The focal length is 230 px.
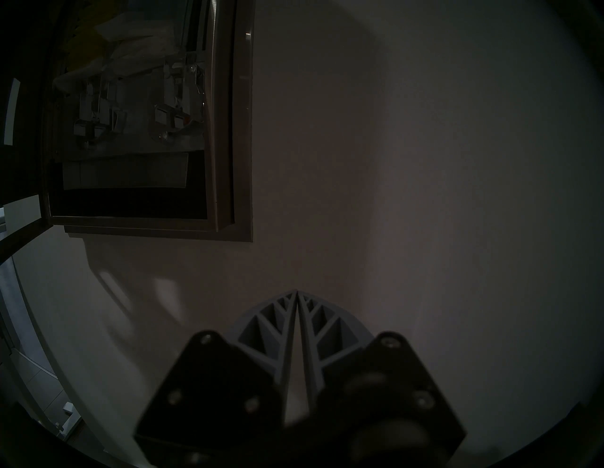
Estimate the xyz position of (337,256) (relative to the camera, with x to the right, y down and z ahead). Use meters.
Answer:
(0.055, 0.034, 0.315)

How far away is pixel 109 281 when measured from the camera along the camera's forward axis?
34.9 cm

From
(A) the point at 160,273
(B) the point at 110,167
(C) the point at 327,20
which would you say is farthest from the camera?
(A) the point at 160,273

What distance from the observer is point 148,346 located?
1.236 feet

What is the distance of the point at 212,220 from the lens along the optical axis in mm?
255

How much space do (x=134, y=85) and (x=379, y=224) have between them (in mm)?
359

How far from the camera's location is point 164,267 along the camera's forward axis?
0.34 m

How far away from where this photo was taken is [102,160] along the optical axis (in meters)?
0.27

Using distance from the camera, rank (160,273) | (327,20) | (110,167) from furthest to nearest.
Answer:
(160,273) → (110,167) → (327,20)

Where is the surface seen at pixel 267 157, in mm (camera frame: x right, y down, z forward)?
(-39, -96, 289)

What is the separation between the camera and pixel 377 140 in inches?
10.90

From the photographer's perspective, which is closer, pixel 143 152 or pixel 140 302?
pixel 143 152

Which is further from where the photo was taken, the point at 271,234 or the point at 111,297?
the point at 111,297

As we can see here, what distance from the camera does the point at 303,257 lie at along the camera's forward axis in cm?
31.8

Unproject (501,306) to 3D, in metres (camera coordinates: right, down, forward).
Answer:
(0.324, 0.117, 0.311)

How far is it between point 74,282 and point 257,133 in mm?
434

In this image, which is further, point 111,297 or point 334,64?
point 111,297

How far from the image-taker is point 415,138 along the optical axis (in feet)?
0.89

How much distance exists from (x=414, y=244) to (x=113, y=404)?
2.473ft

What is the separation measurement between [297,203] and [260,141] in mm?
92

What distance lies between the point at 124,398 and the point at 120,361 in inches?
5.23

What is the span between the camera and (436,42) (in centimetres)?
24.1

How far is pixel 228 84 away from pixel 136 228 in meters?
0.21
